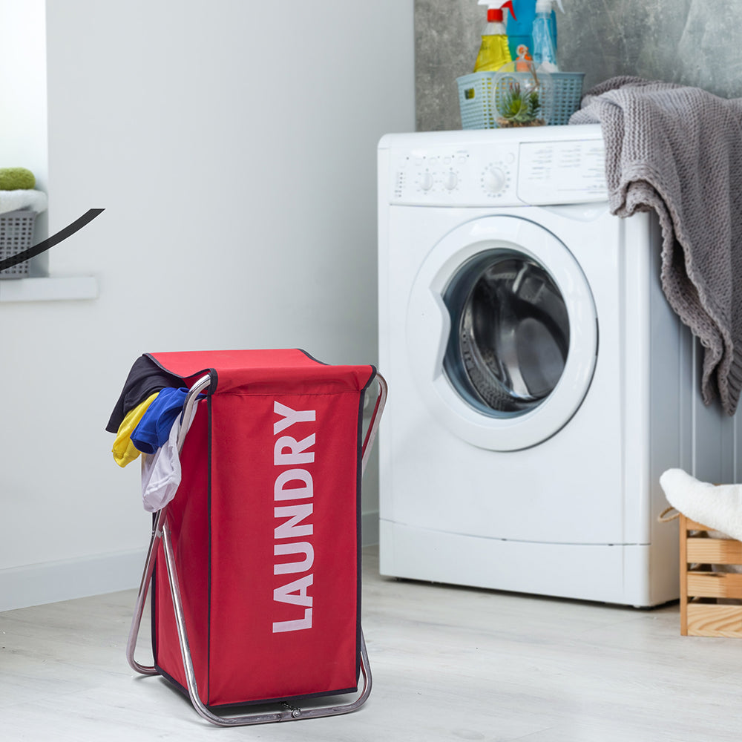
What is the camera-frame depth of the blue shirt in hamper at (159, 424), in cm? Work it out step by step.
Opposite edges: (182, 387), (141, 452)
Real size parallel to the image plane ~ 10.8 cm
Apparent size = sqrt((182 - 141)**2 + (452 - 387)**2) = 77 px
Focal length ~ 2170 px
Depth = focal length * real size / apparent size = 2170 * 10.8 / 77 = 304.4 cm
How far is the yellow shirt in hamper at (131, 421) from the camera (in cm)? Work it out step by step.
Opposite edges: (158, 392), (120, 466)
Real size parallel to the image plane ~ 12.2 cm
Apparent size = sqrt((158 - 120)**2 + (466 - 392)**2) = 83 px
Depth = focal length * real size / apparent size = 2170 * 12.2 / 83 = 319.0 cm
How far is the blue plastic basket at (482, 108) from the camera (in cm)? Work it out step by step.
Opposite edges: (459, 101), (582, 95)
Real size parallel to the image plane ~ 27.6 cm
Apparent size = sqrt((582 - 459)**2 + (101 - 95)**2) = 123 px
Depth = focal length * real size / apparent size = 2170 * 27.6 / 123 = 486.9 cm
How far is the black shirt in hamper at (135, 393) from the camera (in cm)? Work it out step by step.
Opposite edges: (106, 430), (183, 379)
Real size parallel to the image plane ~ 13.9 cm
Apparent size = sqrt((183 - 106)**2 + (430 - 379)**2) = 92 px
Depth = focal length * real size / apparent size = 2170 * 13.9 / 92 = 327.9 cm
